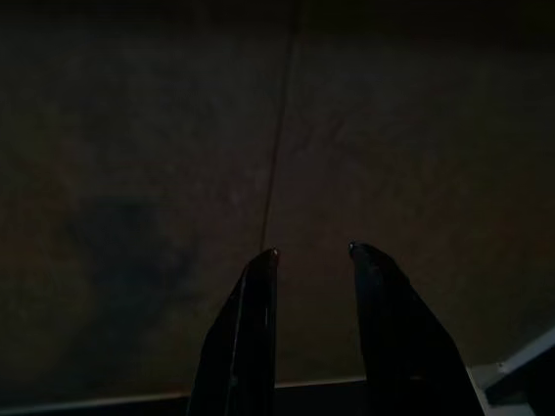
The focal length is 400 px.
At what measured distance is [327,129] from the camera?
28.2cm

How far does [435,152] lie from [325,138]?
0.095 meters

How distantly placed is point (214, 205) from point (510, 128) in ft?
0.803

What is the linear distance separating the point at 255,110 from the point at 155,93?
0.065 m

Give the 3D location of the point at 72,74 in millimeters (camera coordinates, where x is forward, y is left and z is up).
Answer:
(227, 119, 78)

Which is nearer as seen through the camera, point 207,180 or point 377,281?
point 377,281

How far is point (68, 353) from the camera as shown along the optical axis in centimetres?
46.8

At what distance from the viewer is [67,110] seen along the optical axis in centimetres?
24.3

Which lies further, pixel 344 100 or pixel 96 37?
pixel 344 100

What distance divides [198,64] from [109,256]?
0.200 m

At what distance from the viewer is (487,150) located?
31.9 centimetres

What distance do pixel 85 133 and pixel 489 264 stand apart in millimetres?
438

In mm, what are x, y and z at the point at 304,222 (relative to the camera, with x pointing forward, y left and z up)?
(353, -25, -12)

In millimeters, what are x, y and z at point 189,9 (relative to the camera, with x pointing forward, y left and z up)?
(209, 48, 108)

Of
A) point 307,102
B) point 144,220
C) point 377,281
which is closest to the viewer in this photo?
point 377,281

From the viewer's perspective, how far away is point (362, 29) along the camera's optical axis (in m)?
0.230

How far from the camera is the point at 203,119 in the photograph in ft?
0.858

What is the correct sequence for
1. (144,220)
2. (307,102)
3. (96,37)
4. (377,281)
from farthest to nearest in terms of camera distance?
(144,220) → (307,102) → (96,37) → (377,281)

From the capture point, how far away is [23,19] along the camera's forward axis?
202 millimetres

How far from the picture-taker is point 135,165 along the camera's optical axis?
11.08 inches

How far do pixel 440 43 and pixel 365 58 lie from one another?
1.93 inches

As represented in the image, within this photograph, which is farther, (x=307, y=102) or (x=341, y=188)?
(x=341, y=188)

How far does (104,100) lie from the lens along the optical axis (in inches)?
9.51
